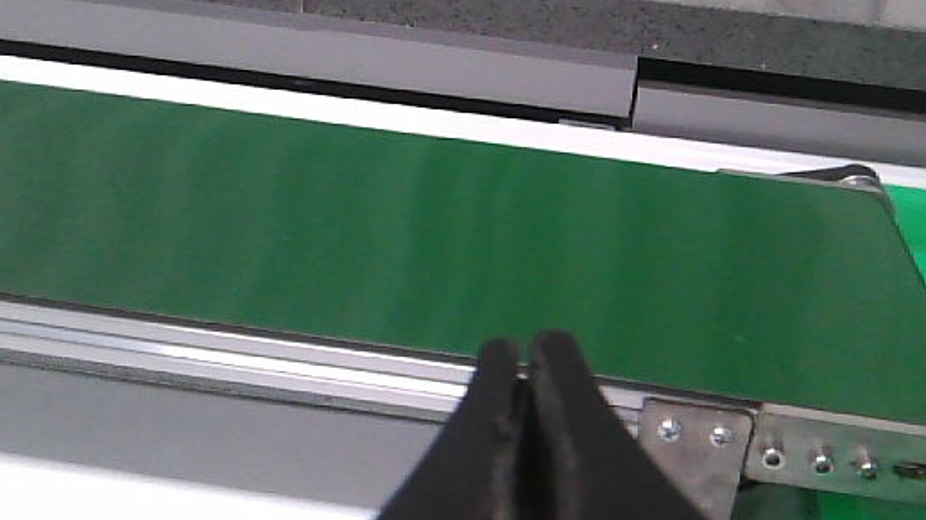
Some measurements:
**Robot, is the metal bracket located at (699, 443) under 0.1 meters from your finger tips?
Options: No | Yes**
No

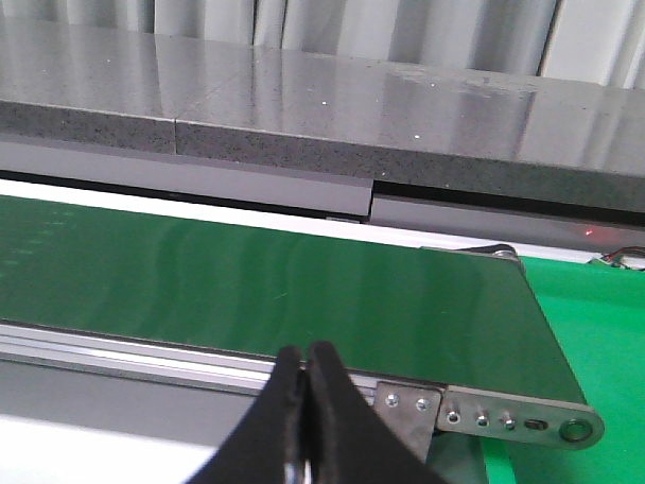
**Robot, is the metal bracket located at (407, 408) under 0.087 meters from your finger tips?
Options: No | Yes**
No

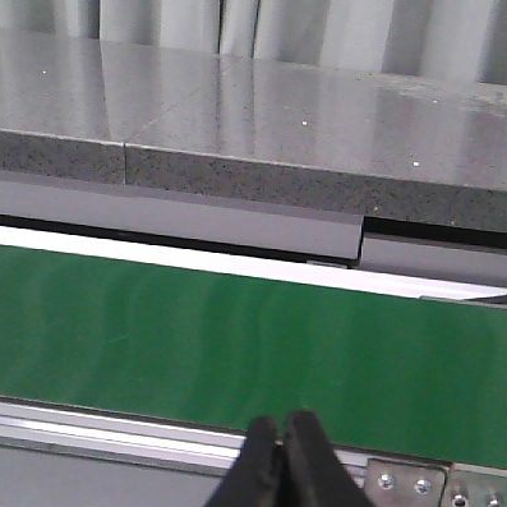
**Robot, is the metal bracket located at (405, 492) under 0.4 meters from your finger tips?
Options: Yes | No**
Yes

